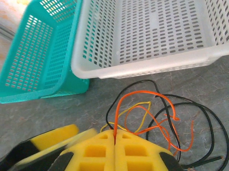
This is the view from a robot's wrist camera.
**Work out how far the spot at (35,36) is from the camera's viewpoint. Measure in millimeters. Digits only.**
451

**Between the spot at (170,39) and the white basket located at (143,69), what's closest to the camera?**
white basket located at (143,69)

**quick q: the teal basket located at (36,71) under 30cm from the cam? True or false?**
False

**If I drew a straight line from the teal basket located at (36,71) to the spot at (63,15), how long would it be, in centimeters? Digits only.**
21.7

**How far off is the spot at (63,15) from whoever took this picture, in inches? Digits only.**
18.9

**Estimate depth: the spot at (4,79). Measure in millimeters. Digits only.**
364

